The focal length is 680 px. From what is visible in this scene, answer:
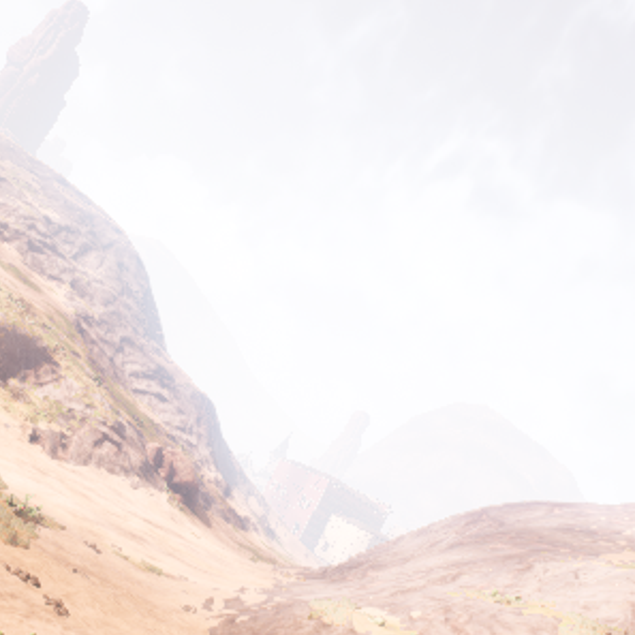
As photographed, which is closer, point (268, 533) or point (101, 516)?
point (101, 516)

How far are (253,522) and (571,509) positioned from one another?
3434 cm

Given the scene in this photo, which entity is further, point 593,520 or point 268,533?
point 268,533

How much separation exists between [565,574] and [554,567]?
819mm

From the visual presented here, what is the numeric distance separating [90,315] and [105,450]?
89.1 feet

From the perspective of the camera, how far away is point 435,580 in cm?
2355

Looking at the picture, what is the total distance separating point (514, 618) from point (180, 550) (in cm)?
1608

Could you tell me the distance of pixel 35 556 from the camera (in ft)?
48.4

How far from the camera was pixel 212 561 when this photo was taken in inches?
1261

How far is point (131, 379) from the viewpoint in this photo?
6207 centimetres

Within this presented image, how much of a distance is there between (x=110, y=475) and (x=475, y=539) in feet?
62.7

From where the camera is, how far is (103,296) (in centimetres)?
6721

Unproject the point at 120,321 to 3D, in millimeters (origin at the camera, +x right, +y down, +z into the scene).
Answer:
(-20284, 526, 67447)

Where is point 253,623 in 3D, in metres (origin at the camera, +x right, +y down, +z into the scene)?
(-1.69, 7.60, 16.92)

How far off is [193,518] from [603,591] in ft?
93.8

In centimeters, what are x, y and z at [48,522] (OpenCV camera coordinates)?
(-776, 589, 1871)

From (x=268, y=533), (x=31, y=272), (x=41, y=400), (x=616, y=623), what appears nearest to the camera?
(x=616, y=623)

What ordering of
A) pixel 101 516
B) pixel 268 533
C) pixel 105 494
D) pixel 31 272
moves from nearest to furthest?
pixel 101 516, pixel 105 494, pixel 31 272, pixel 268 533

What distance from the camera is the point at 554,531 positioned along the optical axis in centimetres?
3312

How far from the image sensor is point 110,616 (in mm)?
13889

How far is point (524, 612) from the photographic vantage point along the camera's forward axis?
1790cm

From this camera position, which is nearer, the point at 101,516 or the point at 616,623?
the point at 616,623

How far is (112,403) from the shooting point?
1660 inches
